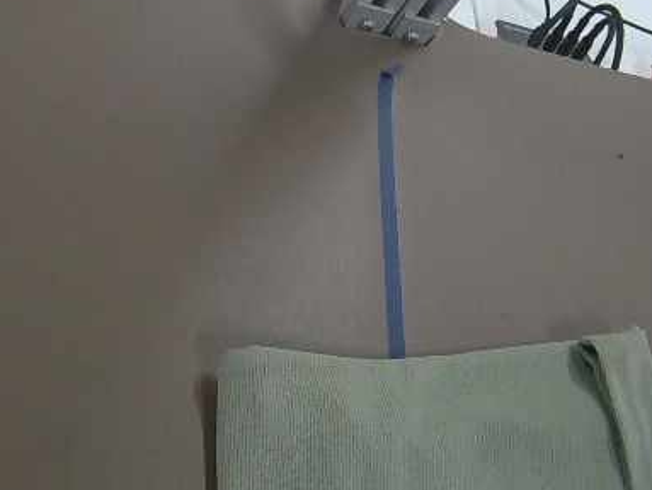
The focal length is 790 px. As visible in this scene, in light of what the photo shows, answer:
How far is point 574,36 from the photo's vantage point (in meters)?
0.70

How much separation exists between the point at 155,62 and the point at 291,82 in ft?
0.28

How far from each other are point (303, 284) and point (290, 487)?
0.11 meters

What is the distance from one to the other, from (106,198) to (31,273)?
0.06 m

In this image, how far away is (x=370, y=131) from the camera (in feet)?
1.65

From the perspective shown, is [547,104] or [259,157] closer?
[259,157]

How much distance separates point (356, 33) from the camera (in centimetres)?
53.3

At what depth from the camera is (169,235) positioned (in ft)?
1.37

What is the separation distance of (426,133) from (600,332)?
0.543 feet

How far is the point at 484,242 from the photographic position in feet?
1.66

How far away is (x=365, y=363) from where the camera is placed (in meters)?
0.43

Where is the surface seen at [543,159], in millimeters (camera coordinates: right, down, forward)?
(146, -58, 556)

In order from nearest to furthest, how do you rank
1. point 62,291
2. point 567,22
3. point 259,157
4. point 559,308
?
point 62,291, point 259,157, point 559,308, point 567,22

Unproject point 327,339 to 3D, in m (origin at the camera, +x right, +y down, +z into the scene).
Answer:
(0.001, 0.051, 0.432)

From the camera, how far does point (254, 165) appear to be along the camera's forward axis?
18.04 inches

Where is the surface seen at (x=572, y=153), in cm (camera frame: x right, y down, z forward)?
(16.9, -6.2, 57.0)

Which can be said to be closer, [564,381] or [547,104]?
[564,381]

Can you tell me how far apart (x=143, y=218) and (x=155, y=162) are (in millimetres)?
36

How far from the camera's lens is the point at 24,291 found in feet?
1.22

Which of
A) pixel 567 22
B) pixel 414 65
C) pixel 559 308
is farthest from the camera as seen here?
pixel 567 22

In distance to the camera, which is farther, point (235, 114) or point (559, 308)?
point (559, 308)

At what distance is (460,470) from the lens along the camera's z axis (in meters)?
0.43

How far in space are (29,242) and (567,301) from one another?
0.33 meters
